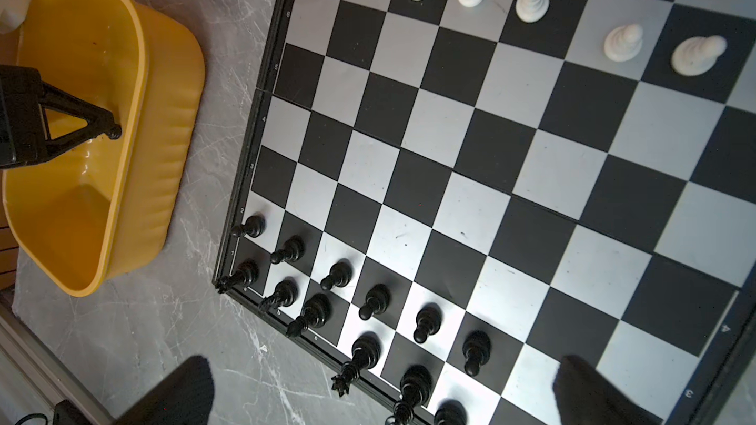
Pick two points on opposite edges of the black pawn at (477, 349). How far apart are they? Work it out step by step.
Actual size: about 2.4 cm
Edge pixels: (477, 330), (477, 375)
Size in pixels = 375 - 330 = 45 px
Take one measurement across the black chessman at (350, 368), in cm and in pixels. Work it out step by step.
Actual size: about 4.4 cm
Edge pixels: (332, 387), (378, 339)
Size in pixels = sqrt((378 - 332)^2 + (387 - 339)^2) = 66 px
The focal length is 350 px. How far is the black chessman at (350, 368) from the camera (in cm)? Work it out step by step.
Depth = focal length * actual size / size in pixels = 350 * 4.4 / 66 = 23.3 cm
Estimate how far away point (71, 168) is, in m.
0.380
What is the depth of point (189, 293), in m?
0.344
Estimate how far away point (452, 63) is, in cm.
20.9
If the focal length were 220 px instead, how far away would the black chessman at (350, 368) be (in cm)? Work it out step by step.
Depth = focal length * actual size / size in pixels = 220 * 4.4 / 66 = 14.7 cm
